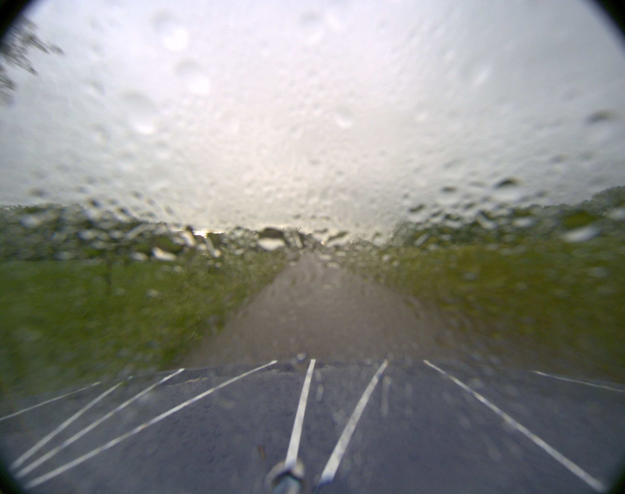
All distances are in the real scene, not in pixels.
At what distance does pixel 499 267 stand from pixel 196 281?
927 centimetres

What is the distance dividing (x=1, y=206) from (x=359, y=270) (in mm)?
88212

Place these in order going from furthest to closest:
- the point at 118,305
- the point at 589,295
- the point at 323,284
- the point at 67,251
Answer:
1. the point at 67,251
2. the point at 323,284
3. the point at 118,305
4. the point at 589,295

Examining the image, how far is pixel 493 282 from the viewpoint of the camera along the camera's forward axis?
5117mm

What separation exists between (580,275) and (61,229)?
241 feet

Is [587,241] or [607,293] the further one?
[587,241]

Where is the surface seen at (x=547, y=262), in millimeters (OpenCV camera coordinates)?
(5459, 305, 5117)

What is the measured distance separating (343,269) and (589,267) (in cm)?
1351

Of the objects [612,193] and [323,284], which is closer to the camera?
[323,284]

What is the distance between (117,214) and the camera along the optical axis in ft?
154

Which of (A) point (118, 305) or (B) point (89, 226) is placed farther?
(B) point (89, 226)

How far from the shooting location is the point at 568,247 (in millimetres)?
5523

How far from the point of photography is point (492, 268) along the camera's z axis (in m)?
5.26

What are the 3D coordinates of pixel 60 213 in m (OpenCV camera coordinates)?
(-54.07, -7.63, 46.93)

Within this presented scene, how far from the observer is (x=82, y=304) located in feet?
14.3

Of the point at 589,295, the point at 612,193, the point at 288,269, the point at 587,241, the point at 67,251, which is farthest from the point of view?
the point at 612,193

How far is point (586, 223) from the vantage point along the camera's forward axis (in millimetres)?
72215

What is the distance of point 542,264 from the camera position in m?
5.16

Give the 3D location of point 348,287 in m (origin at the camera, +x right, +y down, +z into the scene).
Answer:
(1.50, 1.63, 9.40)

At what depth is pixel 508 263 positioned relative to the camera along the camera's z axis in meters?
5.83

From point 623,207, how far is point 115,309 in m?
114

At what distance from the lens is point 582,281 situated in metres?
3.55

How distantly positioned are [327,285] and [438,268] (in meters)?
4.53
